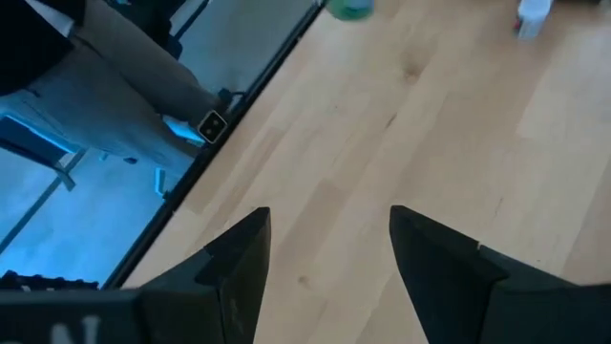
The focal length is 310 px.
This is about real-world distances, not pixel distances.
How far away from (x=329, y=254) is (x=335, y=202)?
0.229 feet

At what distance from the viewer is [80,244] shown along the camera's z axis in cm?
165.3

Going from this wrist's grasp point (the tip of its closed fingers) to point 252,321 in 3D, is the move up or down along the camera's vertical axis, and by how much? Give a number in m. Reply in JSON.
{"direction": "down", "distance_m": 0.021}

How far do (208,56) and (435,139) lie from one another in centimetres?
183.6

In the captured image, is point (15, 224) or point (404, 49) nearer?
point (404, 49)

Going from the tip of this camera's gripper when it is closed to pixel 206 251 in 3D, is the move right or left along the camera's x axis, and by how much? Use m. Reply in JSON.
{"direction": "left", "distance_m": 0.033}

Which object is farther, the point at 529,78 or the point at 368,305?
the point at 529,78

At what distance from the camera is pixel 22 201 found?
1983 mm

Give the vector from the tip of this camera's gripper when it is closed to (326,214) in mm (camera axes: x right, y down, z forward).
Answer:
(20, 39, 306)

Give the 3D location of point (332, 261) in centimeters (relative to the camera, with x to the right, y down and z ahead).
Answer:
(3.6, 11.2, 38.7)

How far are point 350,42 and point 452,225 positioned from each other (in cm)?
34.3

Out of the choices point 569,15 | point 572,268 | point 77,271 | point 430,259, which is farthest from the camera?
point 77,271

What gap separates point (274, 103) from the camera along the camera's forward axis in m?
0.525

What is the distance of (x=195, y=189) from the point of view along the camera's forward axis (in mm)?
502

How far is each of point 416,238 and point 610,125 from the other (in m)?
0.423

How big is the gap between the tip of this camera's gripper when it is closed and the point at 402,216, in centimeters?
2.4

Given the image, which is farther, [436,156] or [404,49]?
[404,49]

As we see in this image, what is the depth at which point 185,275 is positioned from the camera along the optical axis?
0.061m

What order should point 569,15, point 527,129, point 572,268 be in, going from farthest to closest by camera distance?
point 569,15, point 527,129, point 572,268

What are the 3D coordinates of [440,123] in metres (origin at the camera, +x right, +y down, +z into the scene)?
(0.185, -0.064, 0.419)

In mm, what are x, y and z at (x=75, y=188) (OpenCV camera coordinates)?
(-1378, 106, 1860)

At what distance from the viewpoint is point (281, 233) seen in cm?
42.4

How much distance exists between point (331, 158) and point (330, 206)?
2.88 inches

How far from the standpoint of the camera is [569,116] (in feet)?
1.220

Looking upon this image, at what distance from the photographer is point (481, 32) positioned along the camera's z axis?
45.8 centimetres

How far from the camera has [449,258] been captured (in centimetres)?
7.2

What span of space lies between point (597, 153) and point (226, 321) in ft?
1.478
